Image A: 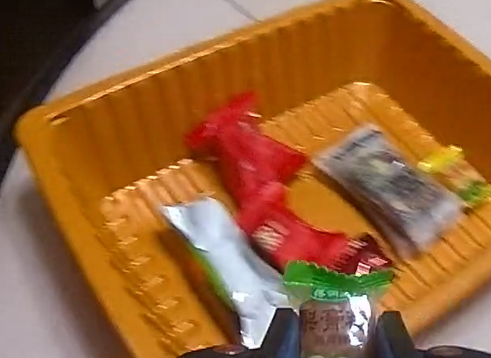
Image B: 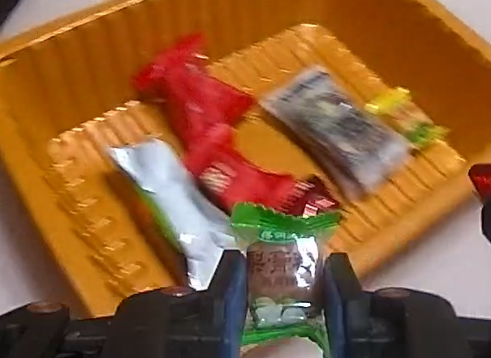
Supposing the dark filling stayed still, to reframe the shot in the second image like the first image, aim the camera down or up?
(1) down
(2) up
(2) up
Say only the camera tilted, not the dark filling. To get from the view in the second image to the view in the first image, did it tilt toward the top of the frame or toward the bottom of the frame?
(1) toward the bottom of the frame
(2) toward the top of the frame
(2) toward the top of the frame
